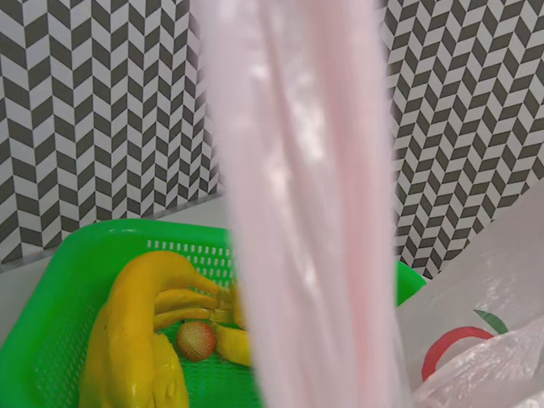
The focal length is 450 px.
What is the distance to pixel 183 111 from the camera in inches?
29.07

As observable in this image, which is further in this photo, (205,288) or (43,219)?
(43,219)

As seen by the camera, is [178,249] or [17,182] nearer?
[178,249]

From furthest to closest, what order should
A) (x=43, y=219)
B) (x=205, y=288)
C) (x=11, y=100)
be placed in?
1. (x=43, y=219)
2. (x=11, y=100)
3. (x=205, y=288)

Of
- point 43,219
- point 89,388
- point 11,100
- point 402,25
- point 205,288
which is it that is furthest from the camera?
point 402,25

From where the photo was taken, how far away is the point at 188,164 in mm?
783

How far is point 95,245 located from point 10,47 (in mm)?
212

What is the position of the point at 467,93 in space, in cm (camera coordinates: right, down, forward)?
(30.2, -15.5, 66.7)

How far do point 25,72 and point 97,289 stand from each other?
23.3cm

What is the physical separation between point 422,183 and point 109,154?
474 millimetres

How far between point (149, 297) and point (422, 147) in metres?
0.512

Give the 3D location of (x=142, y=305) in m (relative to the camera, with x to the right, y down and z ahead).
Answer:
(-0.097, 0.078, 0.369)

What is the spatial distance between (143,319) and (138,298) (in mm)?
18

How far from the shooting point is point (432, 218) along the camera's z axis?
74.1 centimetres

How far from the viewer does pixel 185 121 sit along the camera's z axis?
74.8 cm

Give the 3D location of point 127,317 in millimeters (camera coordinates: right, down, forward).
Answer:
(-104, 83, 353)

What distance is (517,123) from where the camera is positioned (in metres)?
0.636

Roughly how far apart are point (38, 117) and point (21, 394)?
34.9 centimetres

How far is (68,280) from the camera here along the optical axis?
412 mm

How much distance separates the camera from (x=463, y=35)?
0.655 m

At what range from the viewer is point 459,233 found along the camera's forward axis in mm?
720

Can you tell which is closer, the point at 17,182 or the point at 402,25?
the point at 17,182

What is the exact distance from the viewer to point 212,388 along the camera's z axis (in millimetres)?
434
